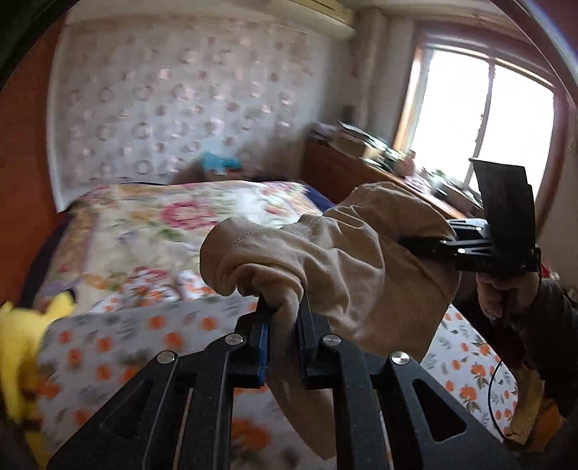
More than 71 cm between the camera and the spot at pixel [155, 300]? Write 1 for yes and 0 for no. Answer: 0
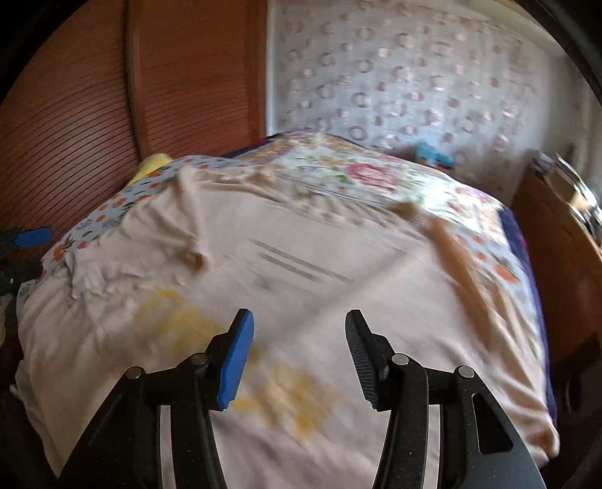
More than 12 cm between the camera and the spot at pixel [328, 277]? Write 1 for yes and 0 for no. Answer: 1
